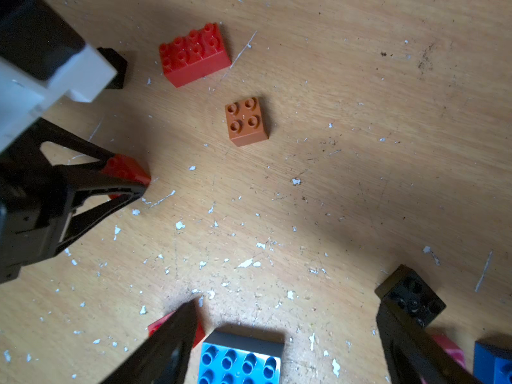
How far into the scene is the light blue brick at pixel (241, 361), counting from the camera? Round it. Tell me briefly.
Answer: Close to 6 inches.
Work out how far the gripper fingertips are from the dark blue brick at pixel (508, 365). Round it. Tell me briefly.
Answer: Looks like 7 inches.
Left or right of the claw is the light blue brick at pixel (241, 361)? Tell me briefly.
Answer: My answer: left.
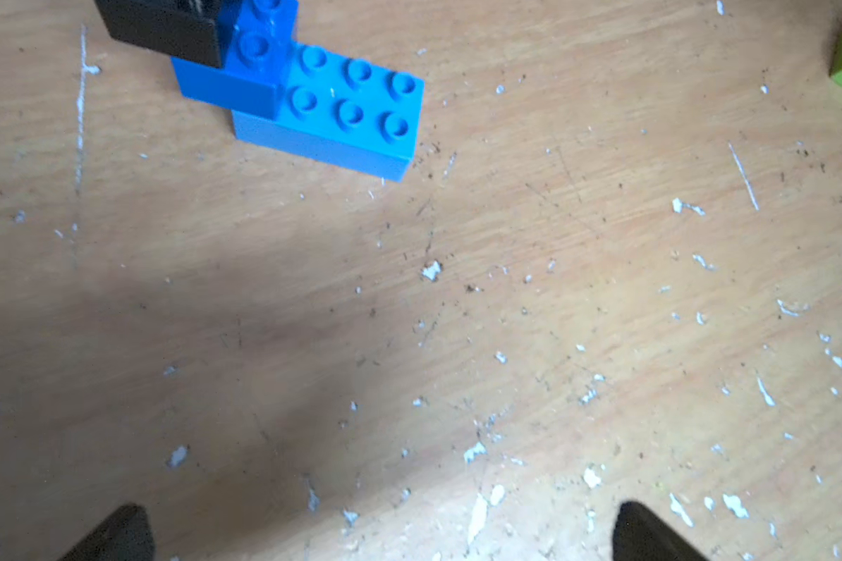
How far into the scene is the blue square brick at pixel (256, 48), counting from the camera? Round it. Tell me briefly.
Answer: Close to 5 inches.
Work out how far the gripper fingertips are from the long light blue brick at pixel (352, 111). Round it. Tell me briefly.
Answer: Looks like 5 inches.
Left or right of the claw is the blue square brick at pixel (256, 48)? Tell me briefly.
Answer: My answer: left.
